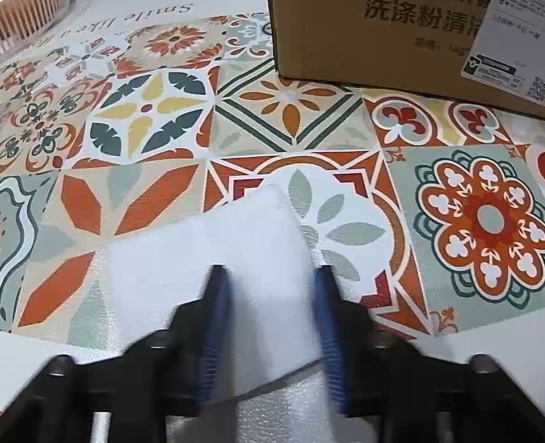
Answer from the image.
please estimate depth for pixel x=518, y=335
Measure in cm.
11.0
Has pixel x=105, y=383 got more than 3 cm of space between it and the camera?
Yep
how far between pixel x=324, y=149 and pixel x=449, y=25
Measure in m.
0.101
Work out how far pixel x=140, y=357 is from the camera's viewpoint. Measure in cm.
7.4
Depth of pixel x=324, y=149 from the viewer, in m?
0.171
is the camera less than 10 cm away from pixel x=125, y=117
Nope
